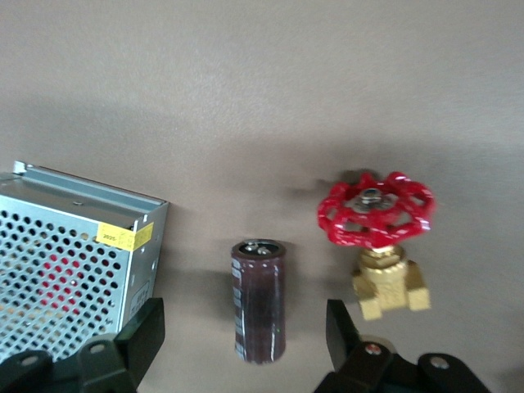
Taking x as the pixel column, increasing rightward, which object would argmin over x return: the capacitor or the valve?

the capacitor

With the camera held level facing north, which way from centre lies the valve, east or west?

east

